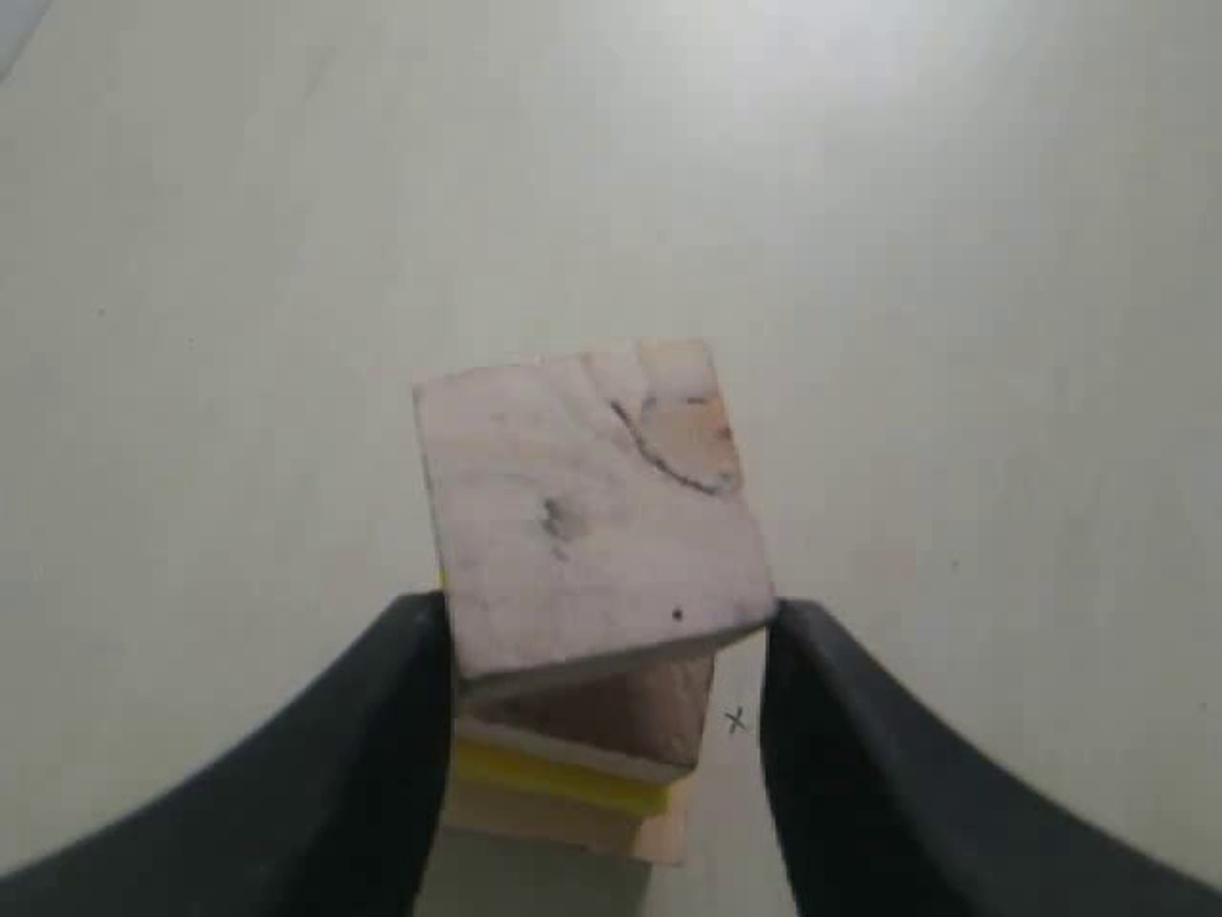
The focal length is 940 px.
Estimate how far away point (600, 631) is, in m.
0.11
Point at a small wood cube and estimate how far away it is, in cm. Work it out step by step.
Pixel: (600, 545)
Endpoints: (438, 543), (741, 482)
Apparent span = √((741 - 438)² + (543 - 482)²) = 309 px
Real span ≈ 3.8 cm
Distance = focal length · real span / apparent span = 940 · 3.8 / 309 = 11.6 cm
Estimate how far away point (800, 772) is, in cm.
10.5
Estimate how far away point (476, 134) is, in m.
0.42
